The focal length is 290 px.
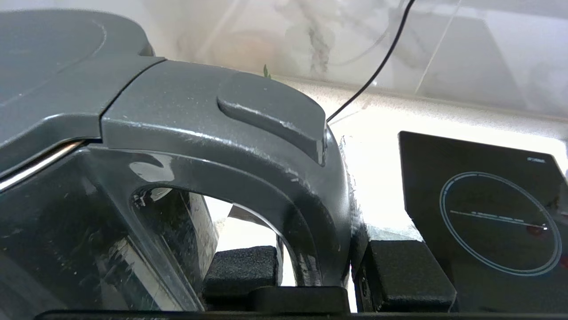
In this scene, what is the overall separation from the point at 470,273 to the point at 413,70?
0.373 m

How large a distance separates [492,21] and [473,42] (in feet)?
0.127

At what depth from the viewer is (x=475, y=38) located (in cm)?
50.2

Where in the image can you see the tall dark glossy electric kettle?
[88,214]

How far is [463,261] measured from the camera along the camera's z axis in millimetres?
436

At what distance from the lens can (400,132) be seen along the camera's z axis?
595mm

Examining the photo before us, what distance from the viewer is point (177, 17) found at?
537mm

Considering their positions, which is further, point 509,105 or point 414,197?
point 509,105

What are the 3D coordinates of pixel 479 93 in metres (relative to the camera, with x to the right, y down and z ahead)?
(0.396, -0.144, 0.581)

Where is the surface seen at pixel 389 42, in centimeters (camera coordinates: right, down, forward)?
(19.4, -22.4, 52.9)

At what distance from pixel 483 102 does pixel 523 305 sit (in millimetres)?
387

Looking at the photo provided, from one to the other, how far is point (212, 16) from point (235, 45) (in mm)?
67

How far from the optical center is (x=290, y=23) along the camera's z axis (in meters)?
0.530

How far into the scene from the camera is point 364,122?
0.613 meters

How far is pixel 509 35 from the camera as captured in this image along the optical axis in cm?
49.0

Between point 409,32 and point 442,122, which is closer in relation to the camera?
point 409,32

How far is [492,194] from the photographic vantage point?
1.679ft
